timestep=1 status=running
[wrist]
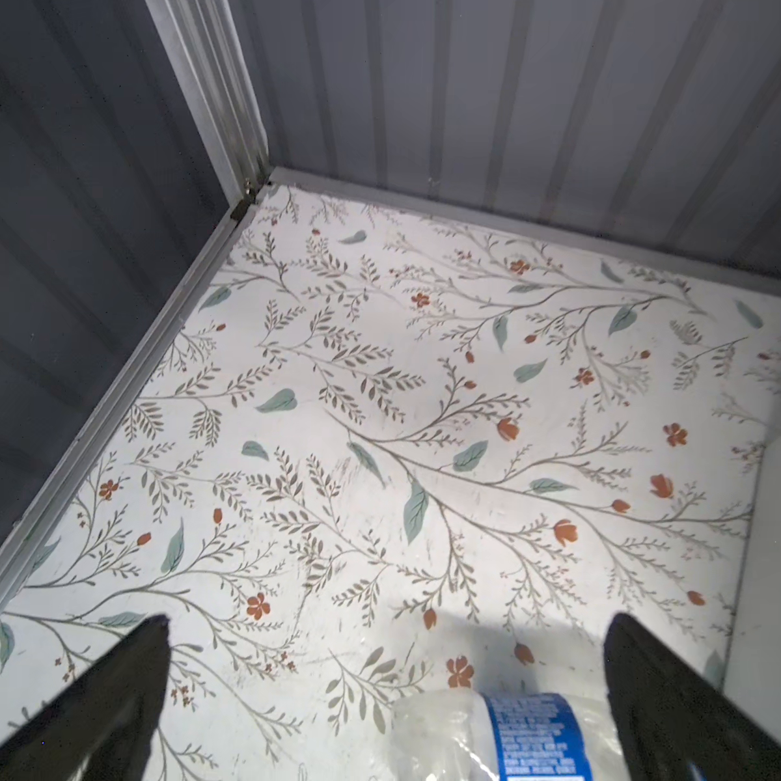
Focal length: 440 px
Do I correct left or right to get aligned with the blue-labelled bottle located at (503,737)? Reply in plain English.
To center on the blue-labelled bottle located at (503,737), the arm must translate right.
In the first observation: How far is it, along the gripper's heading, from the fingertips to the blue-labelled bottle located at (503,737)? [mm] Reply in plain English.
Projected onto the approach axis, the distance from the fingertips to the blue-labelled bottle located at (503,737) comes to 52 mm.
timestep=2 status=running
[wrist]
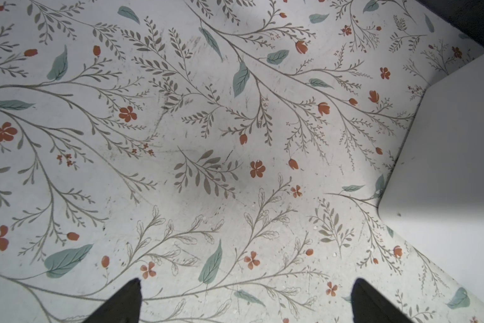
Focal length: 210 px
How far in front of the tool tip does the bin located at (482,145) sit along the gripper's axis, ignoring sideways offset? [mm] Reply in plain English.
The approach-axis offset between the TCP and the bin located at (482,145) is 91 mm.
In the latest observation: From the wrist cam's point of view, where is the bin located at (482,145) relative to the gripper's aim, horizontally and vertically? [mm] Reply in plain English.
You point straight at the bin located at (482,145) after moving 185 mm to the right and 30 mm up.
